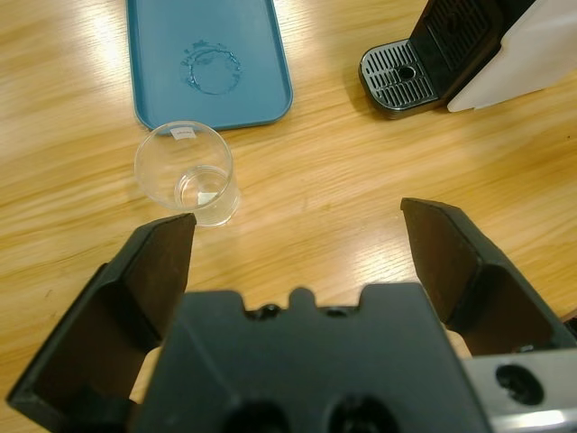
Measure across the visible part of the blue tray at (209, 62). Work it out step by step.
Real size ≈ 17.2 cm
Edges: (131, 64), (286, 64)
Apparent size = 286 − 131 = 155 px
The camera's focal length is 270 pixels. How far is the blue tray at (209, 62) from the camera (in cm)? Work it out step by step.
Distance = focal length × real size ÷ apparent size = 270 × 17.2 ÷ 155 = 30.0 cm
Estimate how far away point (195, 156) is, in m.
0.289
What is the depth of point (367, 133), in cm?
31.5
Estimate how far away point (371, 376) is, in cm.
4.2
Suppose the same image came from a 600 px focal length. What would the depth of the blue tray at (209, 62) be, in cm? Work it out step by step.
Distance = focal length × real size ÷ apparent size = 600 × 17.2 ÷ 155 = 66.6 cm
